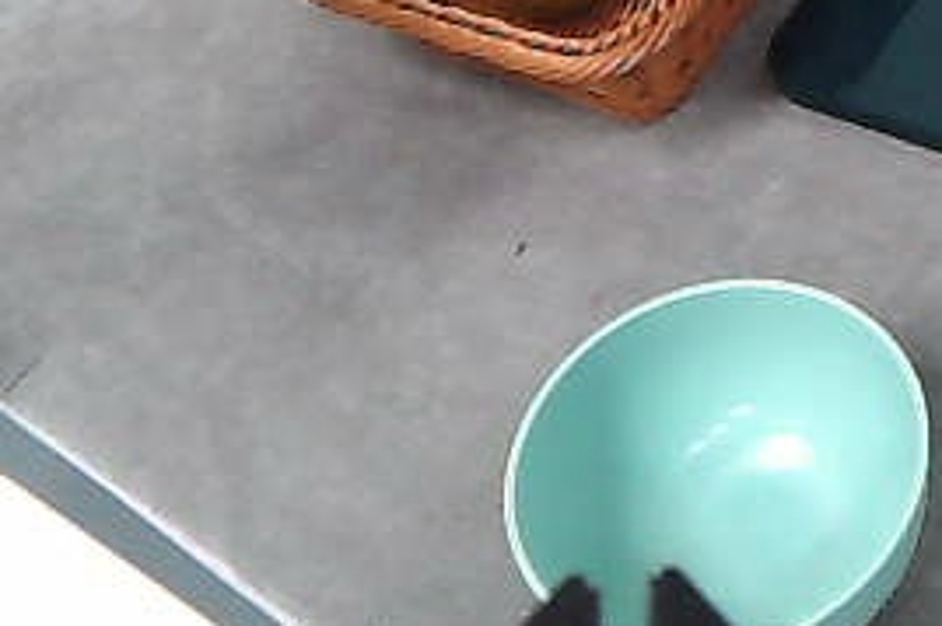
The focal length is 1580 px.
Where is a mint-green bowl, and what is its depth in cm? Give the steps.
Location: (733, 435)
Endpoints: (512, 450), (926, 489)
Apparent size = √((926 − 512)² + (489 − 450)²) = 416 px
Physical size ≈ 11.8 cm
Distance from the camera = focal length × physical size / apparent size = 1580 × 11.8 / 416 = 44.8 cm
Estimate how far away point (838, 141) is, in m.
0.56
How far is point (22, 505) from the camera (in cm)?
57.8
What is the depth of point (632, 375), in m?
0.47
